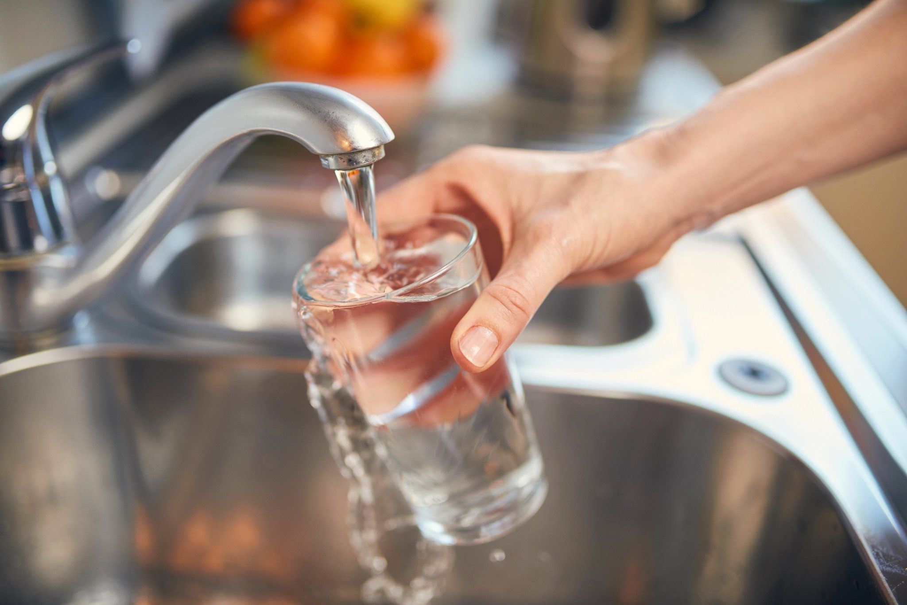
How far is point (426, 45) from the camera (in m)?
1.06
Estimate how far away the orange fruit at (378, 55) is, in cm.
103.6
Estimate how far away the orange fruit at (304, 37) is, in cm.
102.3
